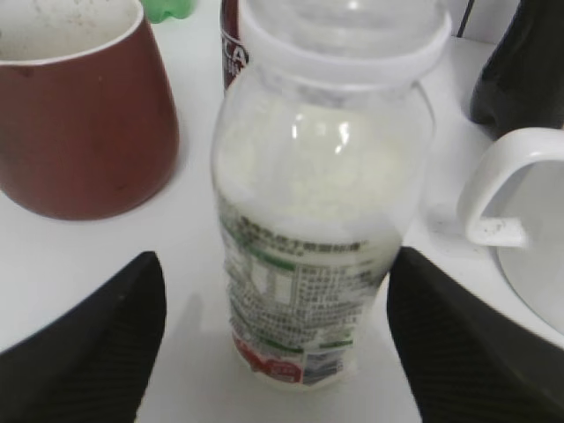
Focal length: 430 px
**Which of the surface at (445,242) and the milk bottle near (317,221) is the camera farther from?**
the surface at (445,242)

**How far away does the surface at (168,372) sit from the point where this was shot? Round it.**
roughly 0.16 m

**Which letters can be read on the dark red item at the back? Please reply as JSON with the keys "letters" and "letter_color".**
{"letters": "CA", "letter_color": "white"}

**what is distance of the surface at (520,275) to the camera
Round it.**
roughly 0.18 m

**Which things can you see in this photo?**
I can see a white bottle with a green label, a reddish-brown cup or pot, a white mug, a dark red item with white lettering, a black object, a bit of something green, and two dark gripper fingers.

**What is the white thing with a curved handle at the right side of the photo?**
It looks like a white mug, only partly in view.

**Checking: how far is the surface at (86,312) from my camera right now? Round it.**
roughly 0.09 m

